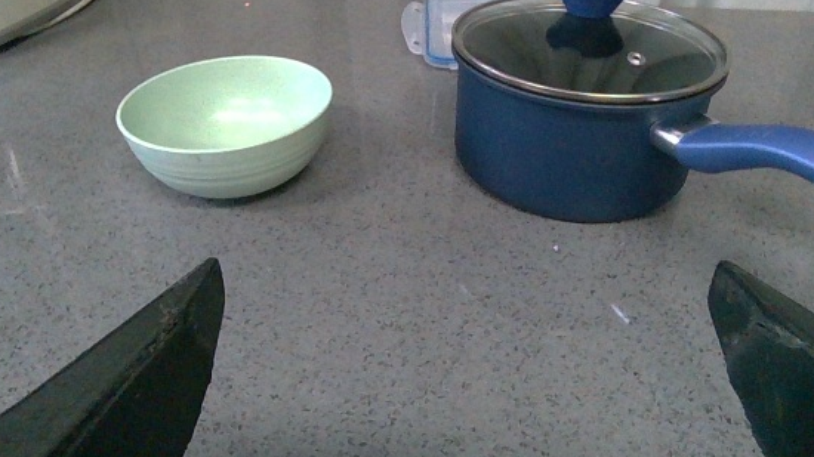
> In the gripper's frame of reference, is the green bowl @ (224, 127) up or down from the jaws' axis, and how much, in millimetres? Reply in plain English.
You'd move 134 millimeters down.
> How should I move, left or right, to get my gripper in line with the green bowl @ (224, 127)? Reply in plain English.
Going by the photo, left.
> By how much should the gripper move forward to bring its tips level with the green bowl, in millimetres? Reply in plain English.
About 298 millimeters, forward only.
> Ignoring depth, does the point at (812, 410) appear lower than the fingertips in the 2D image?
Yes.
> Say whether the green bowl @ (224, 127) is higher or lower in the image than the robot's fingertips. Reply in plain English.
The green bowl @ (224, 127) is higher in the image.
